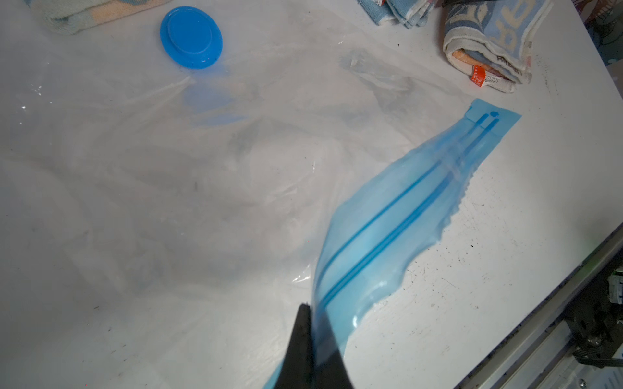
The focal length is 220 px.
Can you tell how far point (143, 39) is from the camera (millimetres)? Along the camera's viewing axis, point (143, 39) is 207 mm out.
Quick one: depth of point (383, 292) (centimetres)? Seen from the camera, point (383, 292) lies at a depth of 22.6 cm.
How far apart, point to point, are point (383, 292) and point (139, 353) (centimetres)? A string stretched from point (383, 292) to point (139, 353) would measure 21.9 cm.
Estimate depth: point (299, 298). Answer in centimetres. The range from the camera to point (299, 298) is 20.6 cm.
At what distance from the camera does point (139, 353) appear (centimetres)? Relative to the camera, point (139, 353) sits at a depth of 17.1 cm.
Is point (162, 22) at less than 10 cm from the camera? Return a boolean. false
